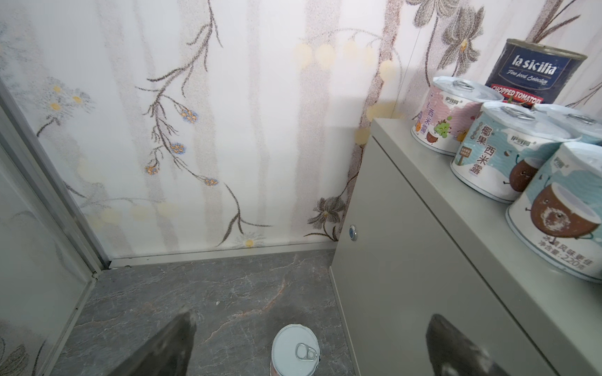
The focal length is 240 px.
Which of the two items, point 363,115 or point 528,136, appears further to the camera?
point 363,115

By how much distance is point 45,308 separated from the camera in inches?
16.18

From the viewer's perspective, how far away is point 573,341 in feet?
0.39

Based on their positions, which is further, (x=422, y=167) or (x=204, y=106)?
(x=204, y=106)

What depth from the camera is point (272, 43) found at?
0.35m

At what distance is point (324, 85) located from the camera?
15.95 inches

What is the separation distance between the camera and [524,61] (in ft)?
0.79

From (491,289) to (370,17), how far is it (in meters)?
0.37

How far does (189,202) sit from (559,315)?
0.52m

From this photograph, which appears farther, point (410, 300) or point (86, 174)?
point (86, 174)

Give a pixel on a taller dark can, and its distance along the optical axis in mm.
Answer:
(533,75), 240 mm

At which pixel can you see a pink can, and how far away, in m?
(294, 359), 0.354 m

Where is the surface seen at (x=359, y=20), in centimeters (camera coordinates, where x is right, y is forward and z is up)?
(9.0, 35.7, 24.1)

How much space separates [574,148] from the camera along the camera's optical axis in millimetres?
161

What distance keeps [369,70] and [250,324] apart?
48.1 cm

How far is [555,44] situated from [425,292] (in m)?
0.56

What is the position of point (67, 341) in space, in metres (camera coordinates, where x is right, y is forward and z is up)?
(-0.379, 0.396, -0.233)

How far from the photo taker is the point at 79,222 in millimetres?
448

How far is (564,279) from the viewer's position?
151 millimetres
